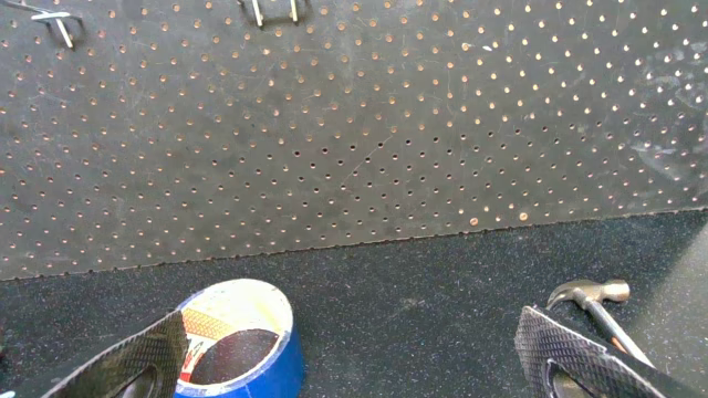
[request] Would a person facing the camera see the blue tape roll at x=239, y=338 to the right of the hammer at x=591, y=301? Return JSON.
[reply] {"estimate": "yes"}
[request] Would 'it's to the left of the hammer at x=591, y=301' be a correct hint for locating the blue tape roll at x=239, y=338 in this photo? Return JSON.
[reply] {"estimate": "yes"}
